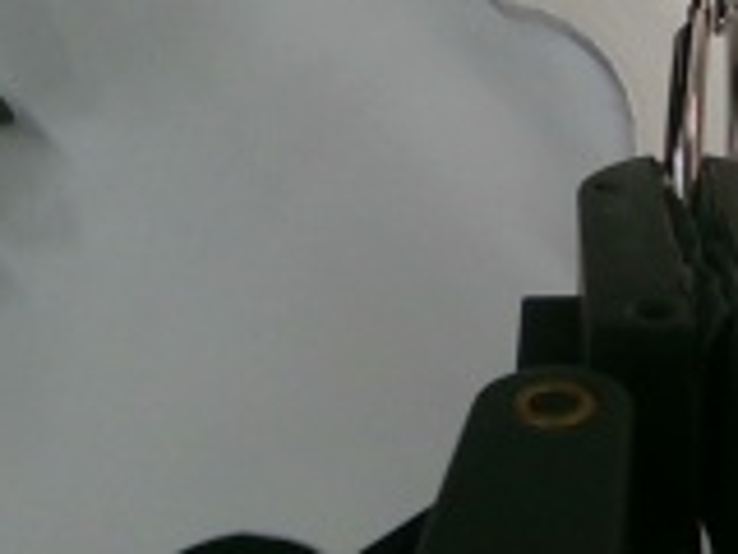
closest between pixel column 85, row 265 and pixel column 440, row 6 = Pixel column 440, row 6.
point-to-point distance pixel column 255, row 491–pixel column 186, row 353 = 6 cm.
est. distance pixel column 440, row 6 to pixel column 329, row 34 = 4 cm.
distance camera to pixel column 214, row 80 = 39 cm.
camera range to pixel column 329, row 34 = 37 cm.
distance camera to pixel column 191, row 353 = 38 cm.
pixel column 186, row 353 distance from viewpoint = 38 cm.
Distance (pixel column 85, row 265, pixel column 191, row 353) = 6 cm.
